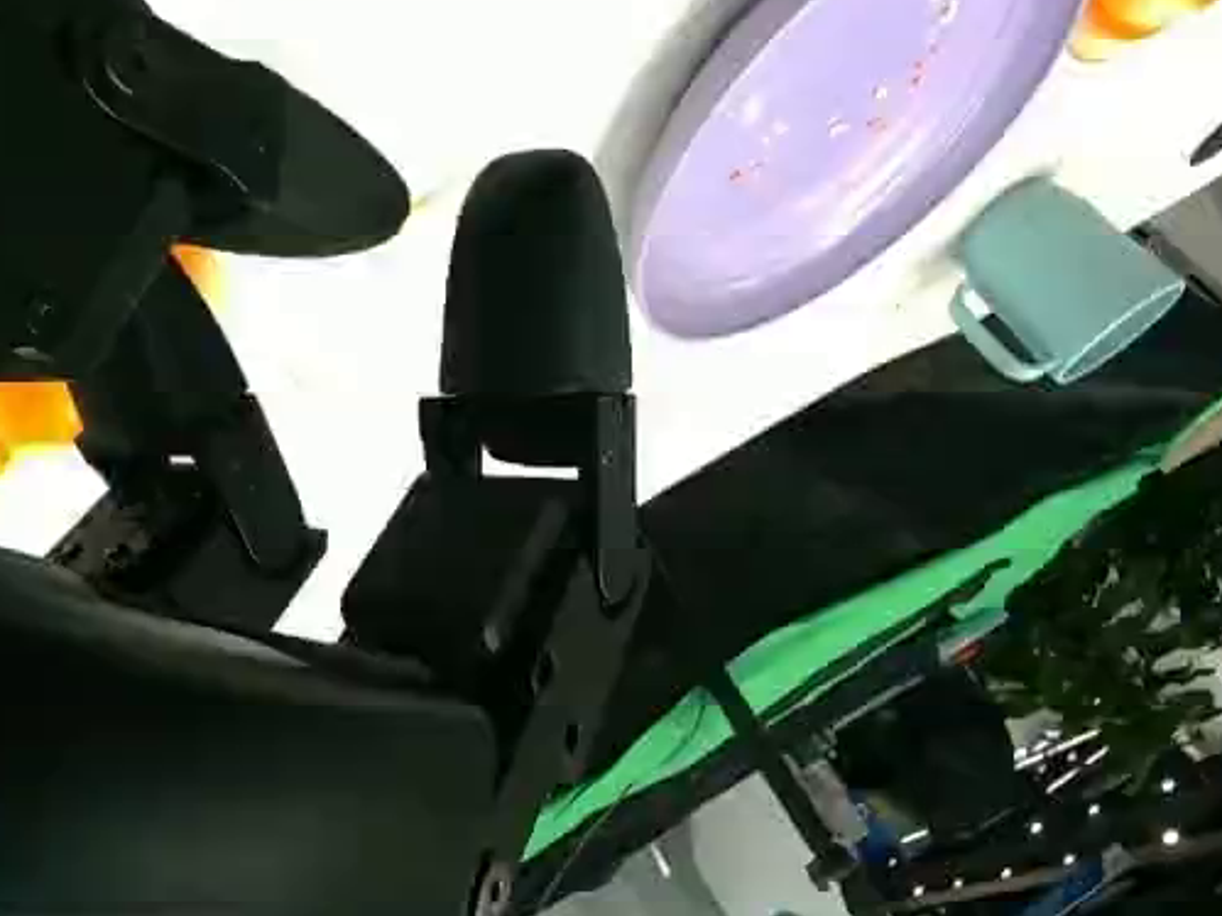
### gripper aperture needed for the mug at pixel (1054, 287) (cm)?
11.6

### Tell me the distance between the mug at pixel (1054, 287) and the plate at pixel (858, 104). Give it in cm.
21.2

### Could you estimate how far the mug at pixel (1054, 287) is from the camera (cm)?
50.4

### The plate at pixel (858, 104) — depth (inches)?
14.3

